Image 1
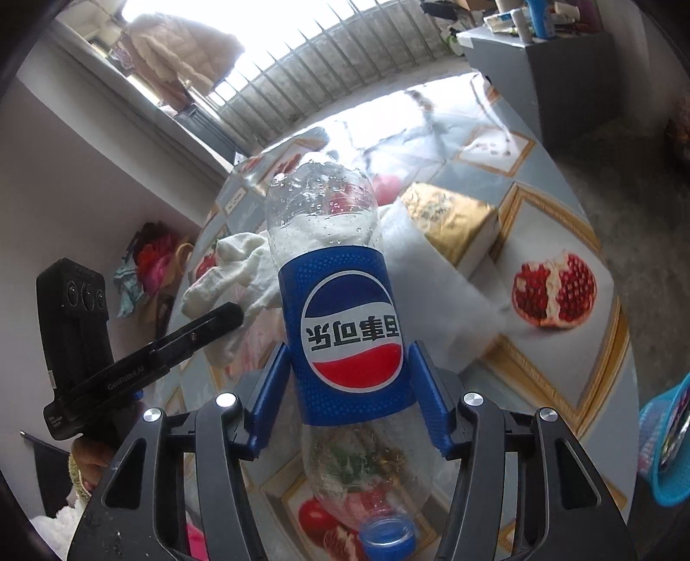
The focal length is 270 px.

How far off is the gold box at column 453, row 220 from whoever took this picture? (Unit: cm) 16
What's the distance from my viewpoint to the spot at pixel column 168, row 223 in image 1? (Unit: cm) 105
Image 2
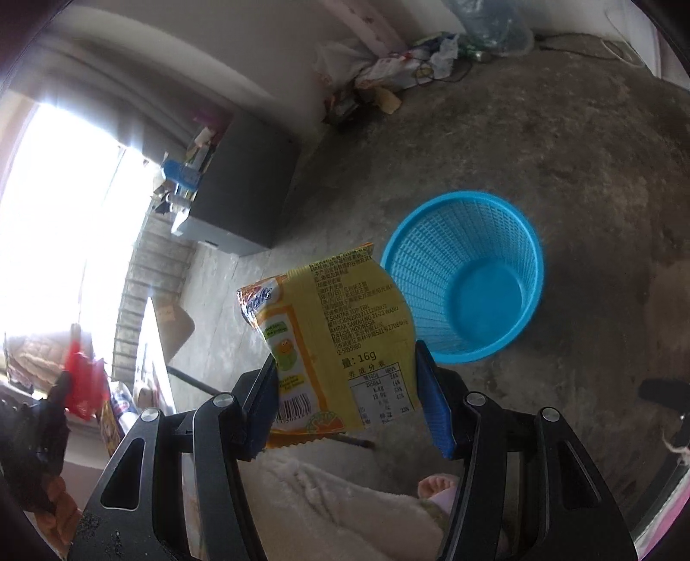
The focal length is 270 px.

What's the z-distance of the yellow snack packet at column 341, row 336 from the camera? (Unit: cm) 11
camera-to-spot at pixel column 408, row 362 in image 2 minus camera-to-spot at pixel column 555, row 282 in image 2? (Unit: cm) -31
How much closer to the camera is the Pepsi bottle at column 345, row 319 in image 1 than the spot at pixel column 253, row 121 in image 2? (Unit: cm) 88
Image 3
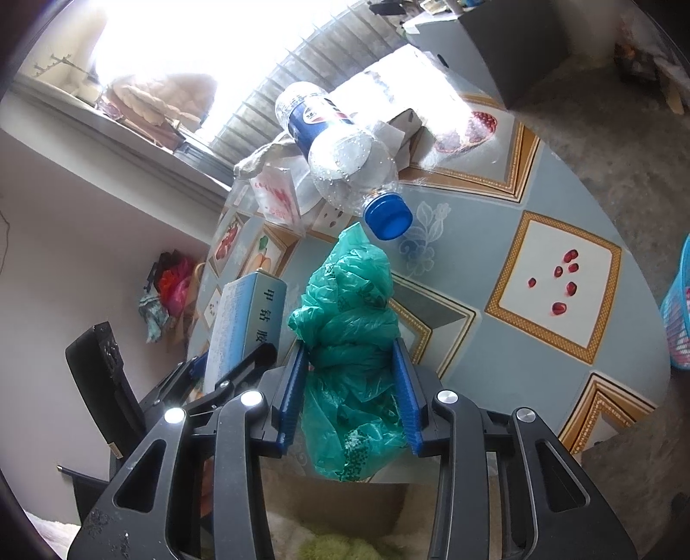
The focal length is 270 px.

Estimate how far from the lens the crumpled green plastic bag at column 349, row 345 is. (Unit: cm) 11
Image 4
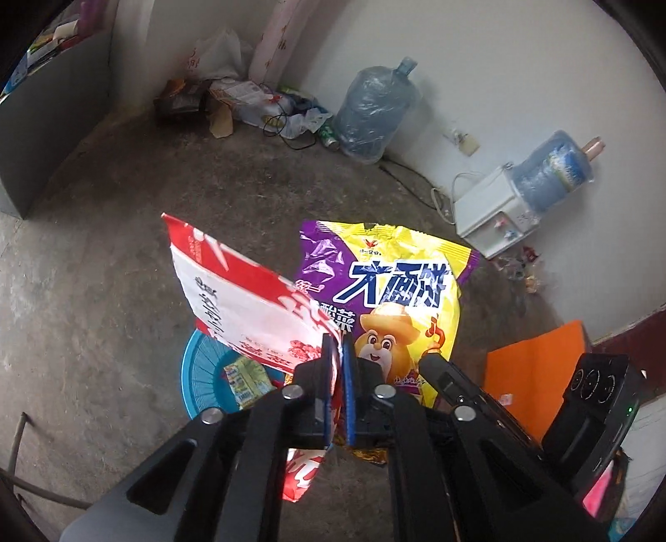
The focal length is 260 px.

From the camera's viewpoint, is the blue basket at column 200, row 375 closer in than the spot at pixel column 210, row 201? yes
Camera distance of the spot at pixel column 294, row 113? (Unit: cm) 82
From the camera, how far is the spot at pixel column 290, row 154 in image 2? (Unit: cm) 116
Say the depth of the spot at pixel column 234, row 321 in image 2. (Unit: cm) 119
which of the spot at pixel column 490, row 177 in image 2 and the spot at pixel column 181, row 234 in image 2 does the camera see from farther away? spot at pixel column 181, row 234 in image 2
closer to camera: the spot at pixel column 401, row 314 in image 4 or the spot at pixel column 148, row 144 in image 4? spot at pixel column 401, row 314 in image 4
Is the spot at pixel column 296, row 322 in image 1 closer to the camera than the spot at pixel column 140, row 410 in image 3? yes
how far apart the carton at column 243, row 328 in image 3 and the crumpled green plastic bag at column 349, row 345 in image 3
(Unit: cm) 11
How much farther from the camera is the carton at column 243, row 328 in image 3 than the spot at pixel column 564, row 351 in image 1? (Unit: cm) 6
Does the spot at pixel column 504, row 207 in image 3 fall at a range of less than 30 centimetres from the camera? yes
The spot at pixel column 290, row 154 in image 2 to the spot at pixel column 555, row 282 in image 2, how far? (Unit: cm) 121
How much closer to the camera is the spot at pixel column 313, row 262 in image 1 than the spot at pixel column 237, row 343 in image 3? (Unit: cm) 6
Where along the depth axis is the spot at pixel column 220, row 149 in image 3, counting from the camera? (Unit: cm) 207
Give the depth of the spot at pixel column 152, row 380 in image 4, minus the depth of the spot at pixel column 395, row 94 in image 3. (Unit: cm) 12
